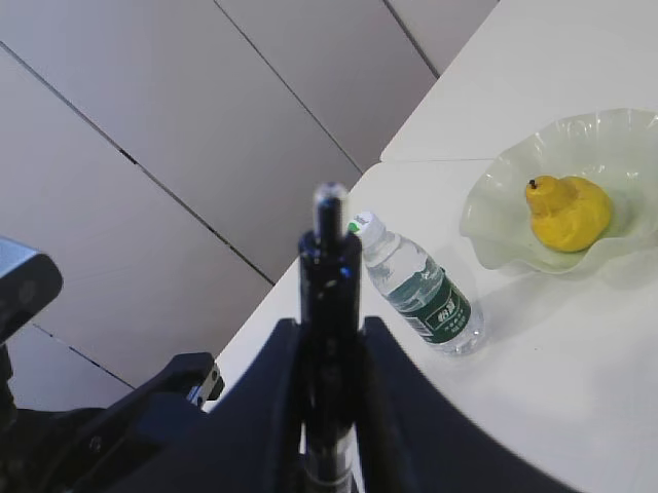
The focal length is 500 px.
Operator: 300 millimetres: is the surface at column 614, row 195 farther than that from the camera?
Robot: yes
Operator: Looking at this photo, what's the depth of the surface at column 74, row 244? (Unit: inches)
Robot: 40.3
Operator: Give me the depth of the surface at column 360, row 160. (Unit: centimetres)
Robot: 131.0
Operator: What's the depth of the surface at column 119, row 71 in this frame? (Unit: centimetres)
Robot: 100.4
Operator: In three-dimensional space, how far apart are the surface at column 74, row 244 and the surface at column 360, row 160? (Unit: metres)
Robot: 0.690
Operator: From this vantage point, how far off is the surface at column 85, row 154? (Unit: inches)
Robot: 39.4
